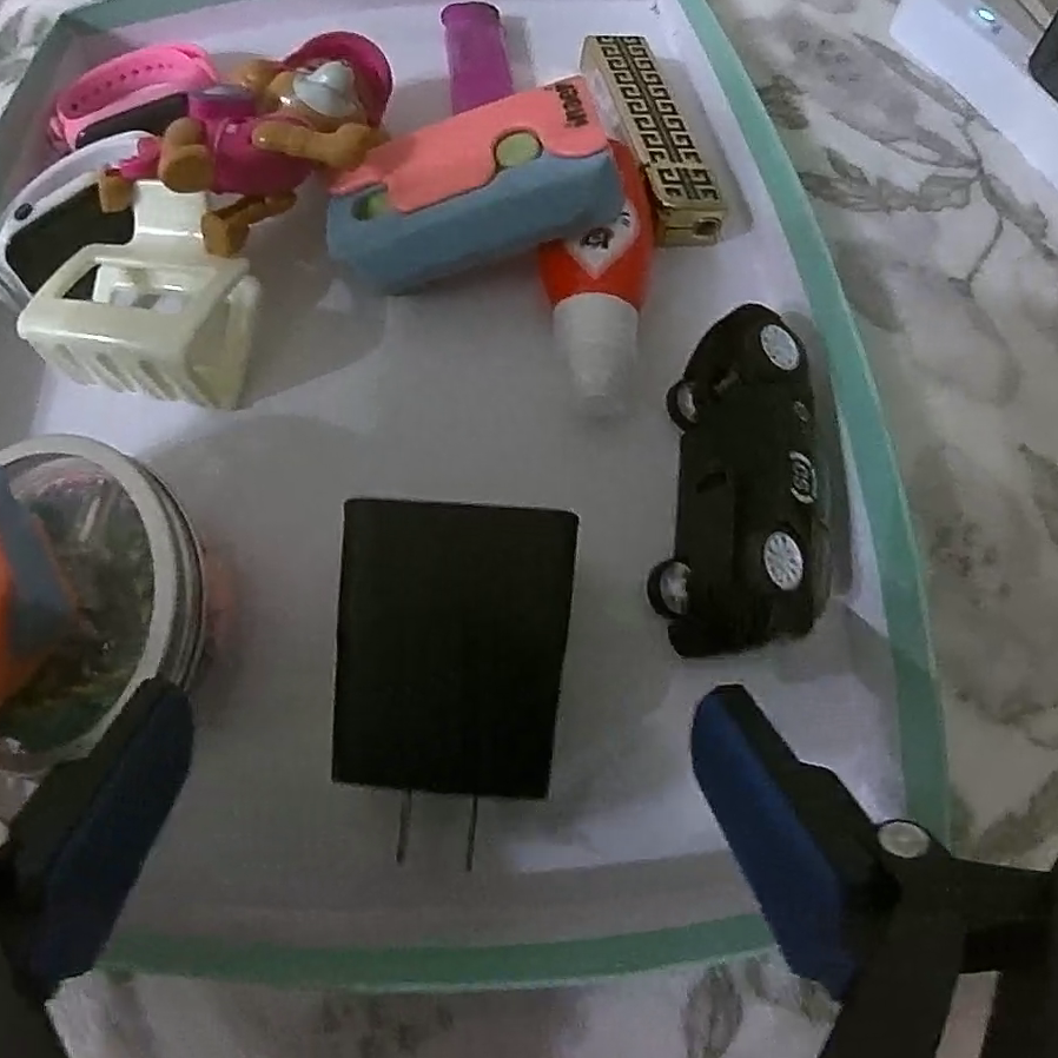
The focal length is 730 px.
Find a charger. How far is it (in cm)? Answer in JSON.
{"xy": [453, 643], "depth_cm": 12.1}
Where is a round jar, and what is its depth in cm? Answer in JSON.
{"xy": [123, 554], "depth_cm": 13.3}
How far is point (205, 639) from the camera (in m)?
0.147
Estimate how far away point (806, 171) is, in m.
0.193
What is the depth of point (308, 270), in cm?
18.5
